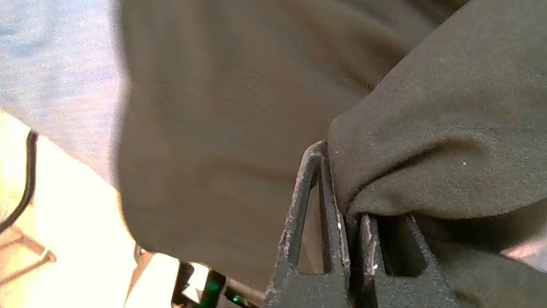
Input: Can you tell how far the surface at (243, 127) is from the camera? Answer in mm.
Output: The surface at (243, 127) has a depth from the camera of 208 mm.
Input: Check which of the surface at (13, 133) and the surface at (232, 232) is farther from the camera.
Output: Given the surface at (13, 133) and the surface at (232, 232), the farther one from the lens is the surface at (13, 133).
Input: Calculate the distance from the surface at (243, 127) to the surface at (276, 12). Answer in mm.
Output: Straight-line distance, the surface at (243, 127) to the surface at (276, 12): 61 mm.
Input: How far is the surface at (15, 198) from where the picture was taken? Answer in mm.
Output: The distance from the camera to the surface at (15, 198) comes out to 1472 mm.
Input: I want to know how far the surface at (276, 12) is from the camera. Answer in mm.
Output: Seen from the camera, the surface at (276, 12) lies at a depth of 195 mm.
